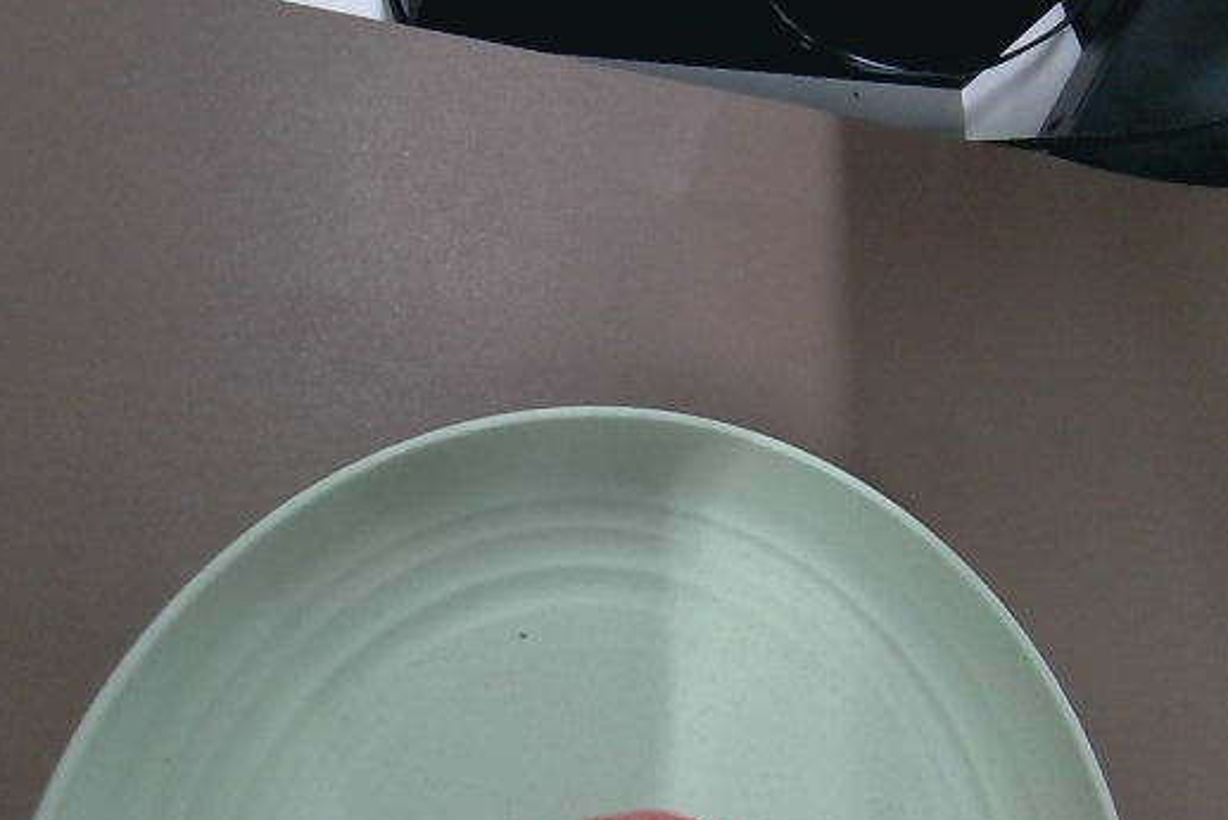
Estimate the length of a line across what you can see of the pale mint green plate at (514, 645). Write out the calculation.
True size ≈ 20.7 cm
Edges: (86, 716), (1074, 716)
Apparent size = 1074 - 86 = 988 px
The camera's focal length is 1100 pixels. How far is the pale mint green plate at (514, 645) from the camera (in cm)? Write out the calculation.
Depth = focal length · true size / apparent size = 1100 · 20.7 / 988 = 23.0 cm
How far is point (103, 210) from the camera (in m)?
0.249
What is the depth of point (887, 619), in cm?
25.8
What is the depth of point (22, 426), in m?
0.234
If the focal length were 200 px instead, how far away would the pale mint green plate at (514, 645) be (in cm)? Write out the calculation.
Depth = focal length · true size / apparent size = 200 · 20.7 / 988 = 4.2 cm
